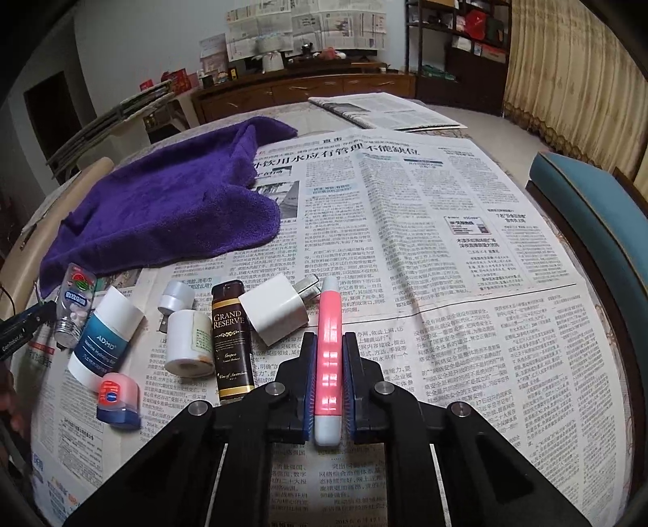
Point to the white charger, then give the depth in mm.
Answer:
(273, 308), 121 mm

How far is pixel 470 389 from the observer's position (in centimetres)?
10.7

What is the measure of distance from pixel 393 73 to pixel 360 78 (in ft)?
0.952

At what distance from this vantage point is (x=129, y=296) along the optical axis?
6.40 inches

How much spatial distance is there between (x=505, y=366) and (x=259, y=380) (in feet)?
0.455

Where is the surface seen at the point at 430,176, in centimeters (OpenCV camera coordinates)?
(10.3, -10.2, 22.5)

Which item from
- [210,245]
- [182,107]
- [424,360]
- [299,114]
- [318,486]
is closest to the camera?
[318,486]

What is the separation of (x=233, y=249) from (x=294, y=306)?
0.088 m

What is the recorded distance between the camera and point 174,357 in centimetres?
10.4

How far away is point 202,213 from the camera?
160mm

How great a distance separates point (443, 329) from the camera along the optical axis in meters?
0.129

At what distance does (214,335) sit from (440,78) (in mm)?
2465

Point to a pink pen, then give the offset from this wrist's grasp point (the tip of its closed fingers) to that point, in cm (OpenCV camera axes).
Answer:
(329, 349), offset (-0.1, -0.6, -2.5)

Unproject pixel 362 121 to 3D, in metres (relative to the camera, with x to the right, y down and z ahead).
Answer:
(0.050, -0.230, 0.315)

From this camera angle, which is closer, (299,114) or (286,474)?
(286,474)

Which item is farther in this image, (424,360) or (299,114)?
(299,114)

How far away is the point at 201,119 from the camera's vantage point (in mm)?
1594

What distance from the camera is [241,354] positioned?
122mm

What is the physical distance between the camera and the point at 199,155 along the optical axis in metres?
0.294
